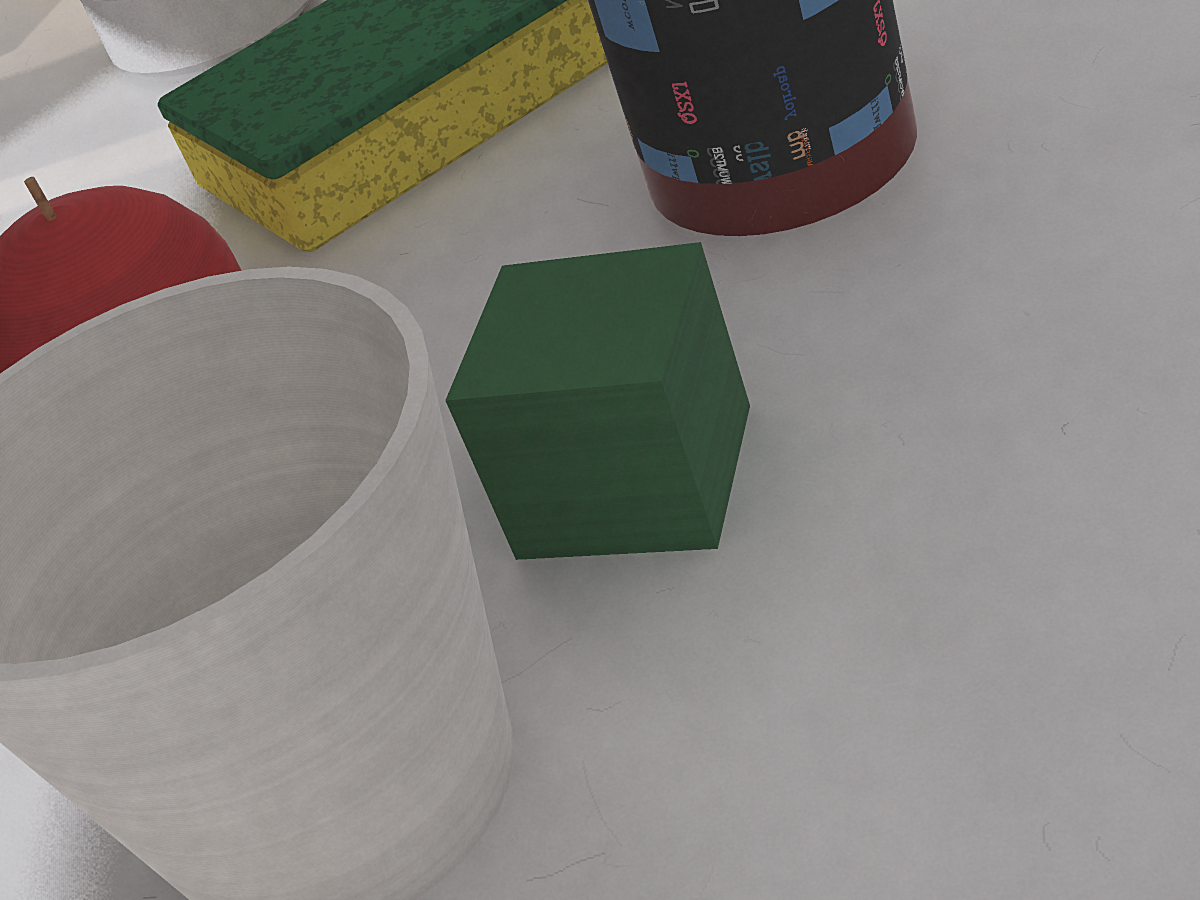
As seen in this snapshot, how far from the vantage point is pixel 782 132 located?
0.390 metres

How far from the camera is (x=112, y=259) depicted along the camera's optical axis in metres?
0.374

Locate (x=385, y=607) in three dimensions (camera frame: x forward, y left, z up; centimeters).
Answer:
(24.7, 3.1, -2.3)

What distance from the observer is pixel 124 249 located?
1.235 ft

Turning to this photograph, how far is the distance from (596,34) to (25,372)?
9.61 inches

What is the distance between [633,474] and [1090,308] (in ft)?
0.343

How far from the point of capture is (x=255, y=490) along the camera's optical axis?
1.027 feet

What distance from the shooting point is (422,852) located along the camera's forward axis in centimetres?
28.1

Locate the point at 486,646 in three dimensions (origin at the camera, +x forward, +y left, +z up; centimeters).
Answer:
(28.5, 1.9, -3.2)

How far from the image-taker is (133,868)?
12.26 inches

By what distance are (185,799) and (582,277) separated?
134mm

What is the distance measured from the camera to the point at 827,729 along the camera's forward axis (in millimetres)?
290

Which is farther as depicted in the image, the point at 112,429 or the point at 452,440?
the point at 452,440

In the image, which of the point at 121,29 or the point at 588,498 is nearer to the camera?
the point at 588,498

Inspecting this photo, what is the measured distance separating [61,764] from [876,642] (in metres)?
0.137

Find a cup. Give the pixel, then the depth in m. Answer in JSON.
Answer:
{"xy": [302, 668], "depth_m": 0.240}

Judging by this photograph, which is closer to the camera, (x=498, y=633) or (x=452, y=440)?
(x=498, y=633)

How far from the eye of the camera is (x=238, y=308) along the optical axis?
294 mm
